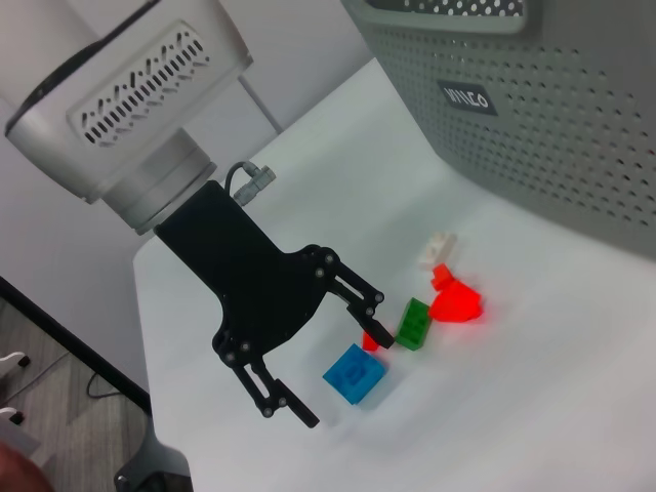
Quick check: width of the green block located at (x=413, y=323)? Reply in plain English. -> 1.8 centimetres or so.
How far does the camera sit from the red block located at (x=456, y=301)? Reply in plain English. -> Close to 39.0 centimetres.
Report the depth value at the green block located at (x=413, y=323). Reply in plain English. -> It's about 40.2 centimetres away.
